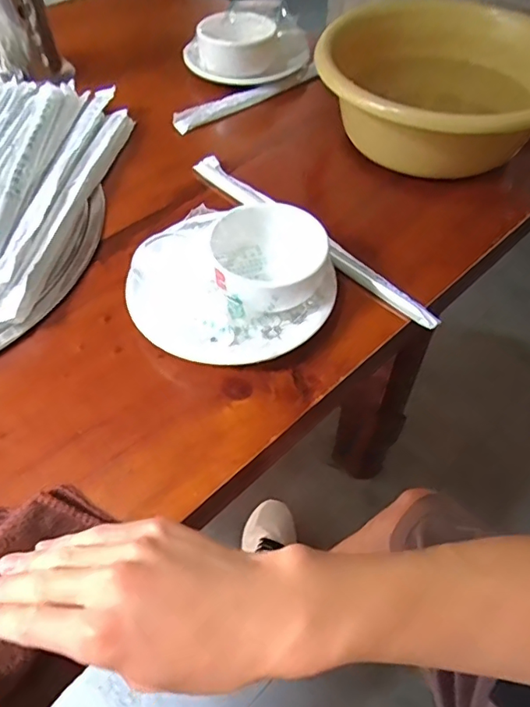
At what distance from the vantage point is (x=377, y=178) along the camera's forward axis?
526 millimetres

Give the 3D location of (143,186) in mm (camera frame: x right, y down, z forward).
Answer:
(-123, -168, 521)

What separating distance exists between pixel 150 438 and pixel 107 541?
88mm

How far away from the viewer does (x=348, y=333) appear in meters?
0.407

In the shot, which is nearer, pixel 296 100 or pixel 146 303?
pixel 146 303

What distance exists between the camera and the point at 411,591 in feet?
0.870

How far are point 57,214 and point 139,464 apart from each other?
0.243m

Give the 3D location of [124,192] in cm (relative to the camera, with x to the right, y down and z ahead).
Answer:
(-14.0, -16.0, 51.2)

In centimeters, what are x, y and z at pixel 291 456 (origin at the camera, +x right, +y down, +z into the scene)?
(5.4, 21.3, 106.9)

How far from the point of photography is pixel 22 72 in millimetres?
614

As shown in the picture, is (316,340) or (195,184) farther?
(195,184)

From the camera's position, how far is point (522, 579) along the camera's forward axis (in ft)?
0.885

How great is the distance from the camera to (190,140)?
1.877 feet

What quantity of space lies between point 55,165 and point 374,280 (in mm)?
321

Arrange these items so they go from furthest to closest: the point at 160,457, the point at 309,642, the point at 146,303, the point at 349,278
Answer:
the point at 349,278 > the point at 146,303 > the point at 160,457 > the point at 309,642

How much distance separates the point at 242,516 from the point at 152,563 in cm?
84.8

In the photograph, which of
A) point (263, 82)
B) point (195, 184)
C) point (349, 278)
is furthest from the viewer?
point (263, 82)

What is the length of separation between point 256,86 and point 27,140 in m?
0.285

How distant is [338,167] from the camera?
548 millimetres

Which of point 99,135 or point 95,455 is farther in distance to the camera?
point 99,135

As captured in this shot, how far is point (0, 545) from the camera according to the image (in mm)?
300

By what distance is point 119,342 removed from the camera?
1.312 feet

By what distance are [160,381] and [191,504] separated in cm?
10.0
